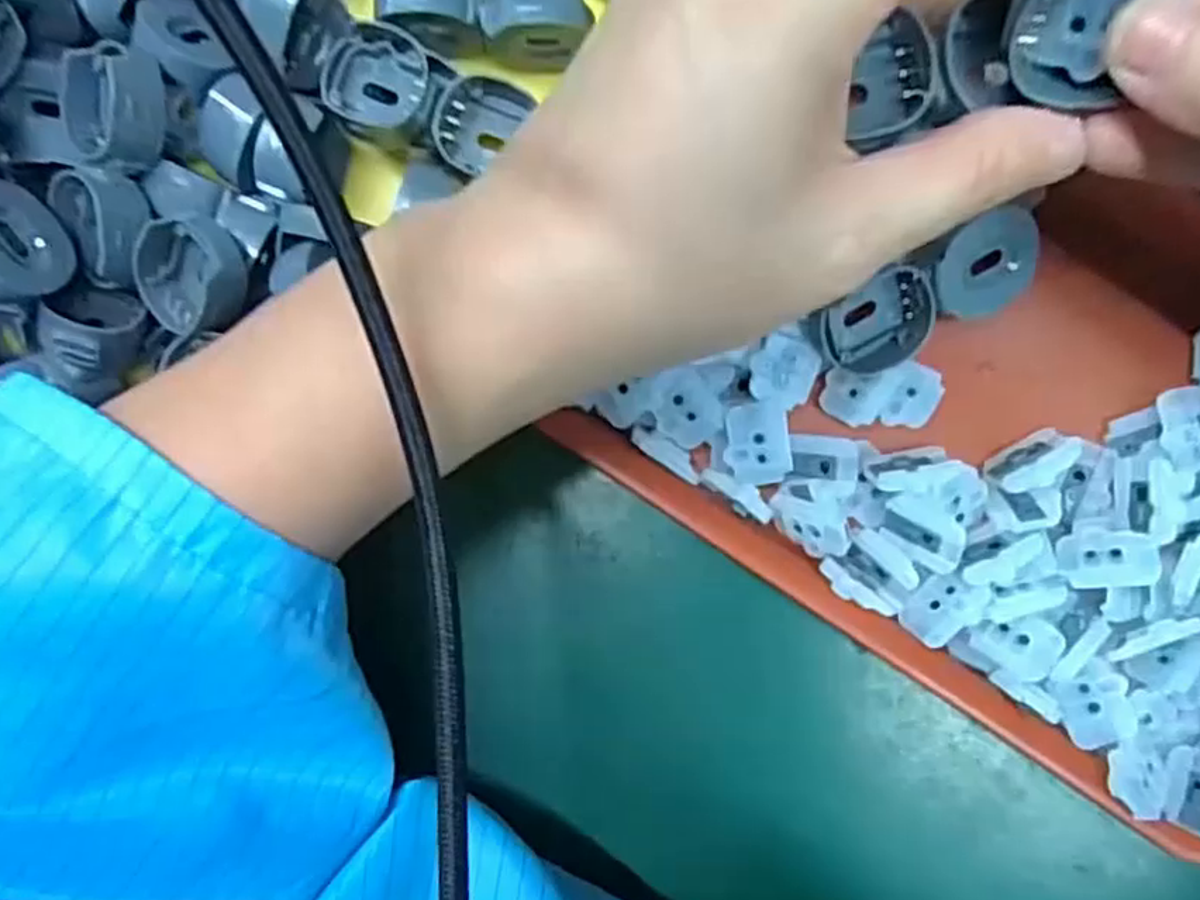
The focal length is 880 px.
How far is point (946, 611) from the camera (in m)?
0.223
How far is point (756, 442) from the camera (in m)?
0.231
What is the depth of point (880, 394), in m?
0.229
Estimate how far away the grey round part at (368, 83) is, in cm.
22.8
